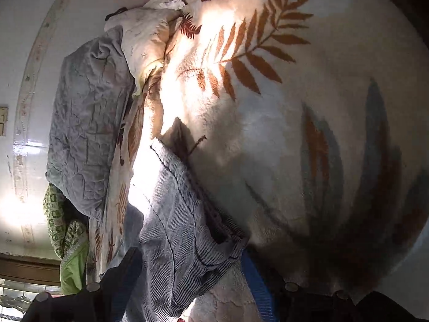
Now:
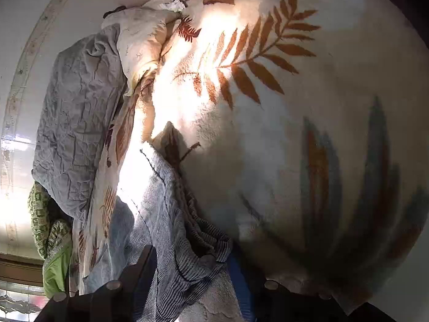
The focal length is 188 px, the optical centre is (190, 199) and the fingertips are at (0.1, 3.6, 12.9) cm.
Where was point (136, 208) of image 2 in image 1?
[148, 202]
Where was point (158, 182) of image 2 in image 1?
[167, 176]
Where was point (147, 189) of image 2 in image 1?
[157, 183]
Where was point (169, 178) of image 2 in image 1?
[181, 171]
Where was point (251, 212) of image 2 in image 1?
[256, 200]
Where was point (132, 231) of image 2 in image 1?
[146, 225]
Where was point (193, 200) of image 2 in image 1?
[206, 190]
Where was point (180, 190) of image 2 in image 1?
[193, 182]
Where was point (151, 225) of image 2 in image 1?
[164, 217]
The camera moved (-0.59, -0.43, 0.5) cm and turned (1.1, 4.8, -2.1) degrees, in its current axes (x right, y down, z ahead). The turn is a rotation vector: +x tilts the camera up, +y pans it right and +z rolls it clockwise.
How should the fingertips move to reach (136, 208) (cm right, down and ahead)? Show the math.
In image 1: (148, 202)
Lens distortion: small
Without the rotation = (148, 202) rotated by (-1.1, -4.8, 2.1) degrees = (131, 204)
Disparity in x = 131 - 136 = -5 px, too small to triangulate
Depth: about 20.2 cm
Right of the camera: about -6.0 cm
Down from the camera: about 1.0 cm
From the fingertips = (right, down, depth) - fingertips = (-6.0, 1.0, 20.2) - (0.1, 3.6, 12.9) = (-6.1, -2.6, 7.3) cm
Between the fingers? no
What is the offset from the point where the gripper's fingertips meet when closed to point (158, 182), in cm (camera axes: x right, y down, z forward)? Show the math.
In image 1: (167, 176)
Lens distortion: small
Without the rotation = (167, 176) rotated by (-1.1, -4.8, 2.1) degrees = (152, 178)
Disparity in x = 152 - 158 = -6 px, too small to triangulate
Depth: about 17.3 cm
Right of the camera = (x - centre x) * depth / focal length = (158 - 190) * 17.3 / 188 = -2.9 cm
Down from the camera = (y - centre y) * depth / focal length = (182 - 199) * 17.3 / 188 = -1.6 cm
From the fingertips = (right, down, depth) - fingertips = (-2.9, -1.6, 17.3) - (0.1, 3.6, 12.9) = (-3.0, -5.2, 4.4) cm
Between the fingers? no
